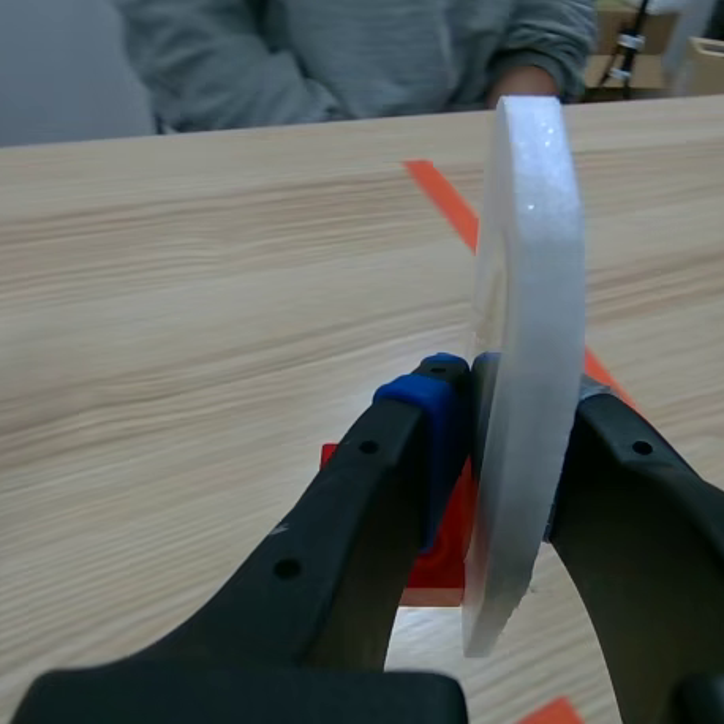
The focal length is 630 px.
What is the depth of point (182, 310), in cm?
28.9
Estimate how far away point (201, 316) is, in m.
0.288
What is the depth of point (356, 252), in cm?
33.9
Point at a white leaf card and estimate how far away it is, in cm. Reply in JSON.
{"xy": [538, 283], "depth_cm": 9.3}
